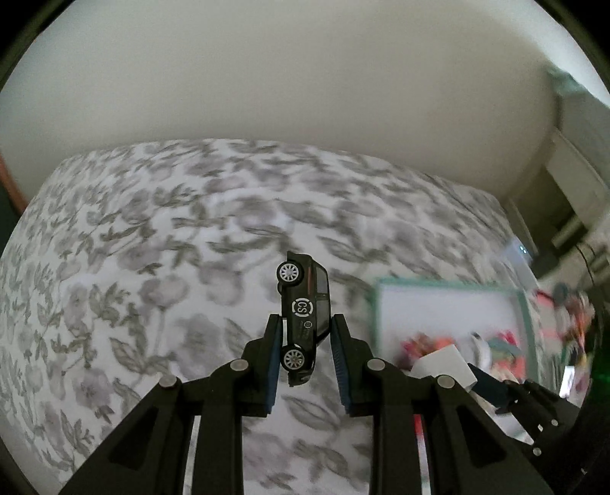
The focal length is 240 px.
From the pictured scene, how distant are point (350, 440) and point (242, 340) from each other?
0.152 m

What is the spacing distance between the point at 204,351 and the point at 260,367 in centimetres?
16.7

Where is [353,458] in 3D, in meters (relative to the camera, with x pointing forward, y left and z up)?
(0.168, -0.050, -0.196)

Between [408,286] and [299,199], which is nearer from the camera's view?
[408,286]

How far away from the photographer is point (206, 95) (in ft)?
1.141

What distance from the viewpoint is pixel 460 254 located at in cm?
31.2

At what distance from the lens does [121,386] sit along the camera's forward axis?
17.1cm

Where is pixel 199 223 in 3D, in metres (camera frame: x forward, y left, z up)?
(0.289, 0.140, 0.051)

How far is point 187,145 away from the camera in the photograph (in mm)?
388

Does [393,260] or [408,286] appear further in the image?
[393,260]

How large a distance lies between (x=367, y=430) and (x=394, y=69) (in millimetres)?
536

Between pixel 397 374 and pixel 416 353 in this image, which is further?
pixel 416 353

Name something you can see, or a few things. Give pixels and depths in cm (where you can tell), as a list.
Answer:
- grey floral cloth (152,304): 22.7 cm
- small black toy car (305,316): 12.5 cm
- charger (444,363)

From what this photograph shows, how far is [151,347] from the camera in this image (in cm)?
20.3

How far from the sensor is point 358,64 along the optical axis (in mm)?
294

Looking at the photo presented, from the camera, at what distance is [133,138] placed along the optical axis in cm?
40.0

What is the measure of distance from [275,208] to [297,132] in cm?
22.4

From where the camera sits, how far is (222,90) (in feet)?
1.128
